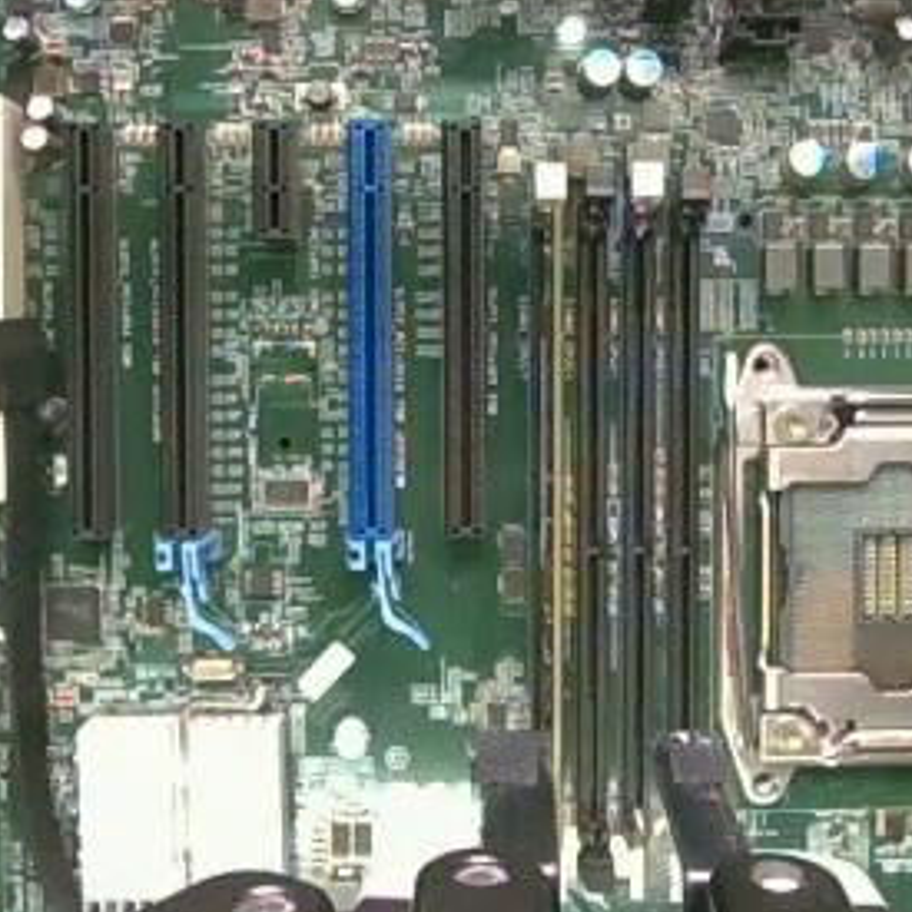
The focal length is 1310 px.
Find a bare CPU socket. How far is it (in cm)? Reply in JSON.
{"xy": [887, 558], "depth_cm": 29.2}
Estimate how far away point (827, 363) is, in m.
0.293
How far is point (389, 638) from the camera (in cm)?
29.2
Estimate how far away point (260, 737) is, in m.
0.285
